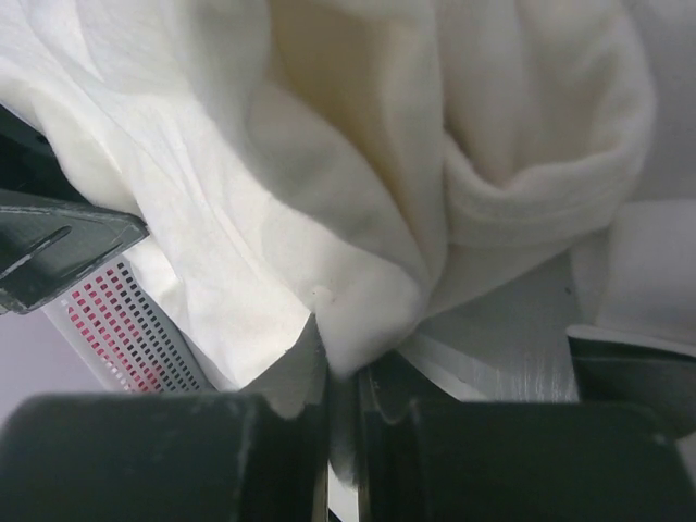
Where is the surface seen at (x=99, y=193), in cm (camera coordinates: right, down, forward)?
(-12.6, -3.7, 21.2)

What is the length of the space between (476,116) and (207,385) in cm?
62.1

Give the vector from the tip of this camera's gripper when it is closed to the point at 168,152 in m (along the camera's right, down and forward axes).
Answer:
(-0.069, -0.062, 0.016)

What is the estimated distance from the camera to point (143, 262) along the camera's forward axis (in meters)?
0.25

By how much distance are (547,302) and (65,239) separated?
0.23m

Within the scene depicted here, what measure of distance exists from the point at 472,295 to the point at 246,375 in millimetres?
132

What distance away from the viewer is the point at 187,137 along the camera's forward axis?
0.493 feet

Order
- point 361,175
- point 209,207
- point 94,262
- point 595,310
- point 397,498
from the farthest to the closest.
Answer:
1. point 94,262
2. point 209,207
3. point 361,175
4. point 595,310
5. point 397,498

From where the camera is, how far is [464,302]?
106 millimetres

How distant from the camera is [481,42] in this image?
7.5 cm

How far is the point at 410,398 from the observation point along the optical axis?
0.07 metres

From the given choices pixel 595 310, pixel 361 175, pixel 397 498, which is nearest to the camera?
pixel 397 498

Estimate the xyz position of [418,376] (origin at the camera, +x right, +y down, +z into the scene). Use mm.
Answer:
(14, 22, 86)

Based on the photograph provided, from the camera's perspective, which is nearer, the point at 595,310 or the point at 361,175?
the point at 595,310

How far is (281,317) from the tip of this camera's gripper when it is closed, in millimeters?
33

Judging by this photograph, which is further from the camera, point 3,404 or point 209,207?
point 3,404

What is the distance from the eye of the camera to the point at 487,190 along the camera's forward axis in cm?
8.5

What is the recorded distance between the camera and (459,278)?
0.340ft

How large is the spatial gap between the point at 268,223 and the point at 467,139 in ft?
0.22

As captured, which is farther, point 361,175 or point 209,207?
point 209,207

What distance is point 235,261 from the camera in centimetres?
17.6

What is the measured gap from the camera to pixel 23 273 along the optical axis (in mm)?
221

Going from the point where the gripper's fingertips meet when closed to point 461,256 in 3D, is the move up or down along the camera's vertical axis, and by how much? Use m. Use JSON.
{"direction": "up", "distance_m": 0.020}

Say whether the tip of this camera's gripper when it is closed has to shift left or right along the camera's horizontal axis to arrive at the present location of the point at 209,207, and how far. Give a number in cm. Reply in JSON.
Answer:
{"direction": "left", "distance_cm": 5.4}

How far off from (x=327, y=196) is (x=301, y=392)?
0.04 metres

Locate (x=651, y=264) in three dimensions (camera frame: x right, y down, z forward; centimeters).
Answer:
(4.5, 0.0, 6.3)

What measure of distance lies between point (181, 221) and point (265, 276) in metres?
0.06
